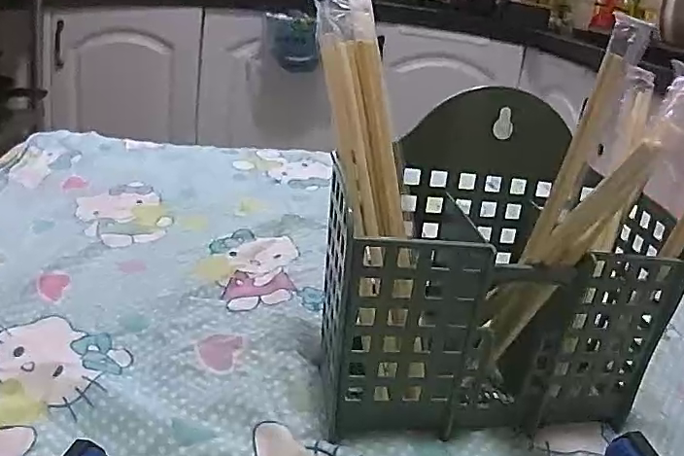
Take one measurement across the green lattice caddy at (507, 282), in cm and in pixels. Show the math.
Physical span ≈ 17.6 cm
Endpoints: (504, 87), (510, 425)
Span in pixels = sqrt((510 - 504)^2 + (425 - 87)^2) = 338 px
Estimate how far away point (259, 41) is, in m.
1.37
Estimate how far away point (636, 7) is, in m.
1.55
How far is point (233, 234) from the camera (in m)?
0.47
